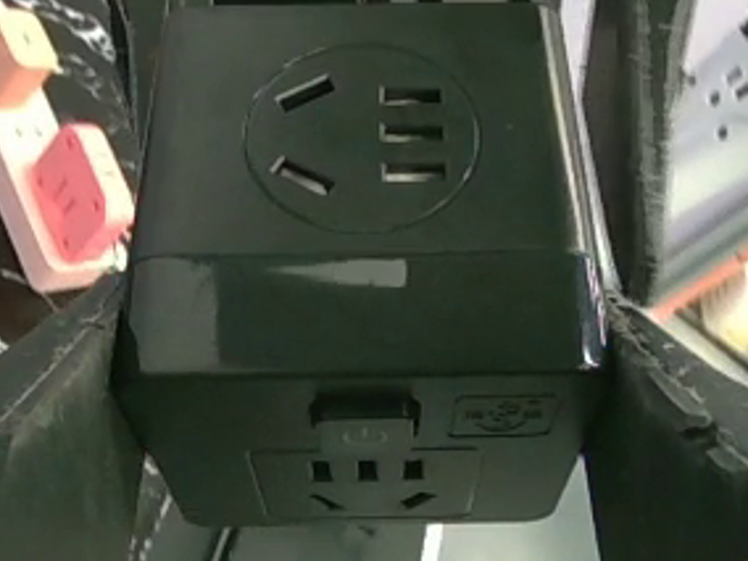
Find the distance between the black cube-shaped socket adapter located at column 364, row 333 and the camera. The camera depth at the black cube-shaped socket adapter located at column 364, row 333 is 0.118 metres.
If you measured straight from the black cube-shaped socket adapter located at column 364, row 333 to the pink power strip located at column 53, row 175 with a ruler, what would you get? Straight-line distance, the black cube-shaped socket adapter located at column 364, row 333 to the pink power strip located at column 53, row 175: 0.476 metres.
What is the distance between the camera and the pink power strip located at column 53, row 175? The pink power strip located at column 53, row 175 has a depth from the camera of 0.560 metres.
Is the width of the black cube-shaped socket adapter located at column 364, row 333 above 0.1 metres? no
